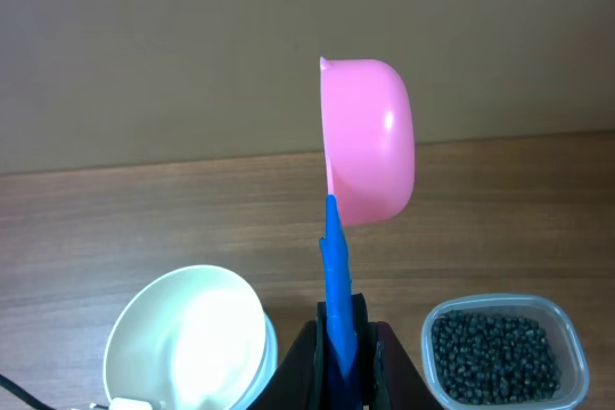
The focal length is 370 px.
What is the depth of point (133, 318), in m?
0.404
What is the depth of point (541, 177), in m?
0.580
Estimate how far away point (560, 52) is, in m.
0.491
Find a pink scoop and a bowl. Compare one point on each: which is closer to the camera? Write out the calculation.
Pink scoop: pixel (382, 134), depth ≈ 11.7 cm
Bowl: pixel (531, 306), depth ≈ 41.1 cm
Comparison: 11.7 < 41.1
Closer to the camera: pink scoop
